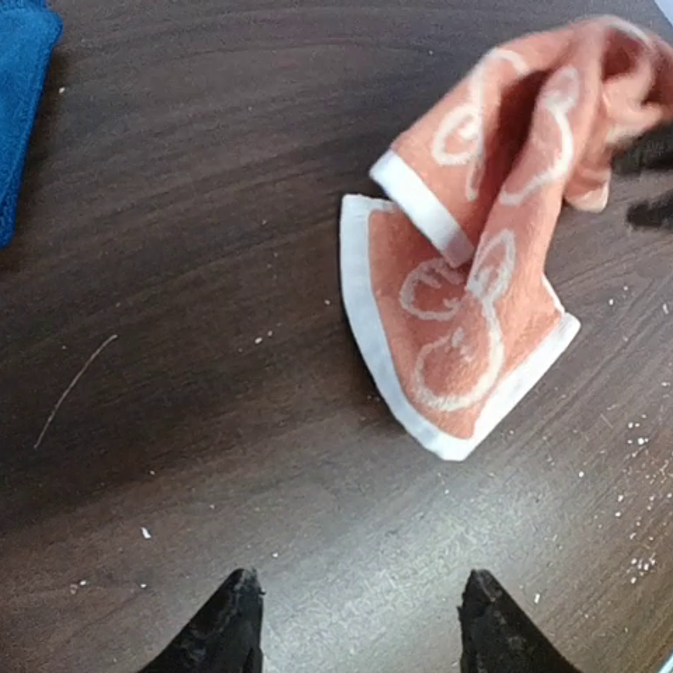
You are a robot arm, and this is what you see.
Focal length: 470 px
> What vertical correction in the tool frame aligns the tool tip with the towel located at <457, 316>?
The up/down offset of the towel located at <457, 316> from the tool axis, in the gripper frame, is 2.5 cm up.
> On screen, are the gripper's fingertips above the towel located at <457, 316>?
No.
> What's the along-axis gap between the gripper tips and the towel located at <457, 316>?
Depth-wise, along the approach, the towel located at <457, 316> lies in front of the fingers by 10.5 cm.
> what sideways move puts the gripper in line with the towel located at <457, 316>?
Measured left/right from the fingertips, the towel located at <457, 316> sits 3.7 cm to the right.
